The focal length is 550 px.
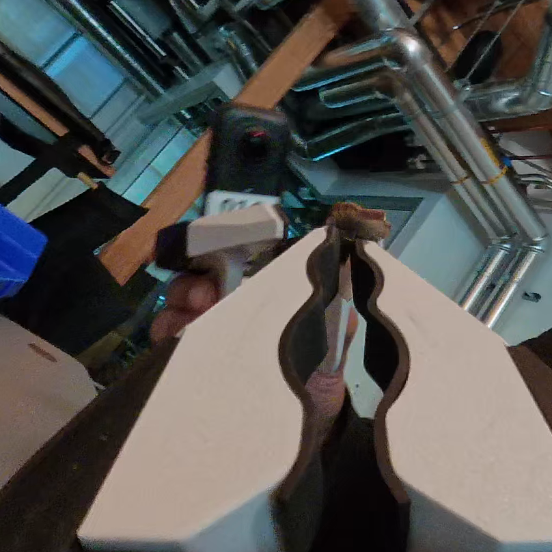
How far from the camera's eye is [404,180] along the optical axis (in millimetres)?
4028

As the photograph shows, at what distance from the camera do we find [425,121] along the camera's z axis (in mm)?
3055

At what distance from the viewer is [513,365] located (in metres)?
0.085

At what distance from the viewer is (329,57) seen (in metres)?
3.225

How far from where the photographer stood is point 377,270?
0.375ft

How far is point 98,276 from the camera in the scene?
2663mm
